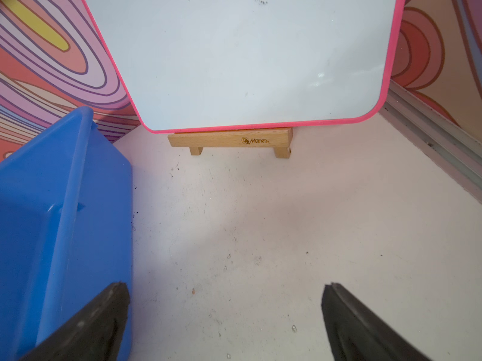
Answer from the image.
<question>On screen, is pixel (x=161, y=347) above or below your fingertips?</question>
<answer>Below.</answer>
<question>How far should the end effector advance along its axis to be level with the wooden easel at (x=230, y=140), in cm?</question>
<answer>About 21.4 centimetres.</answer>
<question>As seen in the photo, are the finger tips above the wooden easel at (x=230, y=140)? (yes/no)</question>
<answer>No.</answer>
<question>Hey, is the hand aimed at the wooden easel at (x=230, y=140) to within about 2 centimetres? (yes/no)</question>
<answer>Yes</answer>
